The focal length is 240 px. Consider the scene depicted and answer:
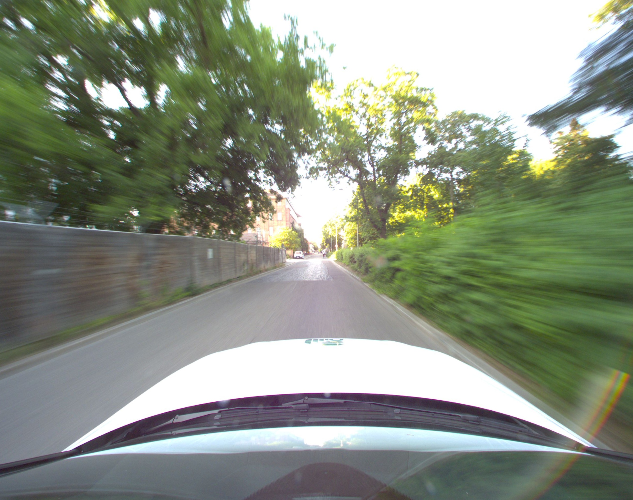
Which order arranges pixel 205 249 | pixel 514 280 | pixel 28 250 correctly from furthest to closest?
pixel 205 249
pixel 28 250
pixel 514 280

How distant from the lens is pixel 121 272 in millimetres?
6033

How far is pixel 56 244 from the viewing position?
179 inches

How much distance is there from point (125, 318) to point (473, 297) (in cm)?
748

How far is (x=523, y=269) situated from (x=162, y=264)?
28.7 feet

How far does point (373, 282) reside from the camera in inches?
413

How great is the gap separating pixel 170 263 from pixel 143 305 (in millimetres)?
1654

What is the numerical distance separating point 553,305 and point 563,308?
6.1 inches

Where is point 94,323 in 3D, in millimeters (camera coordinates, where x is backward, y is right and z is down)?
(-5218, -4980, 1635)

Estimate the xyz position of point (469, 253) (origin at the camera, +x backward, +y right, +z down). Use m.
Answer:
(-3.27, 2.06, 0.07)

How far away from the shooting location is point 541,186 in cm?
477

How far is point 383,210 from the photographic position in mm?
26779

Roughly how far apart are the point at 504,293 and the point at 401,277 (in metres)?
2.75

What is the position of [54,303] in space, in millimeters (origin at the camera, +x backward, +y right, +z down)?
(-4494, -5053, 1026)

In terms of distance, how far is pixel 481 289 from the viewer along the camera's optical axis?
329cm

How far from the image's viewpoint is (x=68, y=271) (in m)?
4.75

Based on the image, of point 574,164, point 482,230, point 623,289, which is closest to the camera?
point 623,289

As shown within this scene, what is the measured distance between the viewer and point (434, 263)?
3682mm

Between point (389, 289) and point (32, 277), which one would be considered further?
point (389, 289)

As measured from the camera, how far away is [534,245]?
2.85 m

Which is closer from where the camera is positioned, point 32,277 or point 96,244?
point 32,277

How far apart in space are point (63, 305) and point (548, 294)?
25.0 ft

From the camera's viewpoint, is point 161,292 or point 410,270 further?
point 161,292
